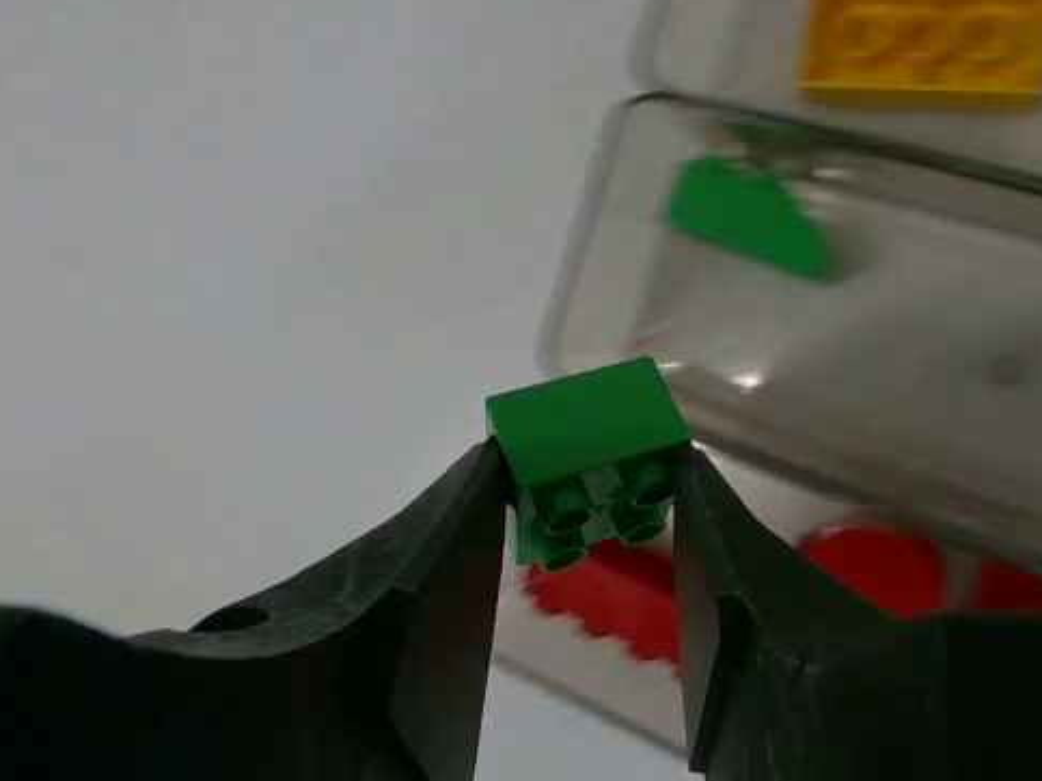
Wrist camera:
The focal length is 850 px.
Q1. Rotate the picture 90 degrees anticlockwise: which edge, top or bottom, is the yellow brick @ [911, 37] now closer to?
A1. top

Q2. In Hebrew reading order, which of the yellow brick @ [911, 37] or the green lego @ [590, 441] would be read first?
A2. the yellow brick

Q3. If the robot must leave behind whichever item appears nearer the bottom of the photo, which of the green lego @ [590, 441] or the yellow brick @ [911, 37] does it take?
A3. the yellow brick

